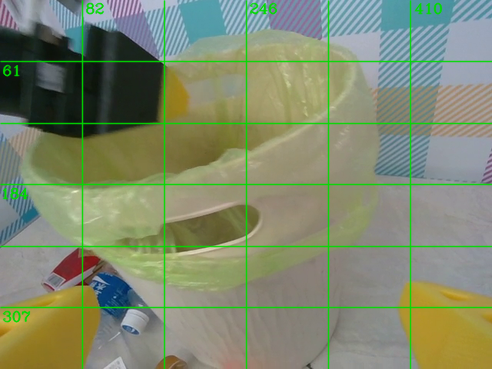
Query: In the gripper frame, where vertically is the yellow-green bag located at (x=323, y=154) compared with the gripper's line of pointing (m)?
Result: Up: 0.017 m.
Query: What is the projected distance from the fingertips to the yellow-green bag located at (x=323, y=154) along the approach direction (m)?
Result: ~0.084 m.
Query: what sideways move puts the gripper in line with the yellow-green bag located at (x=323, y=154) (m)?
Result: Right: 0.041 m.
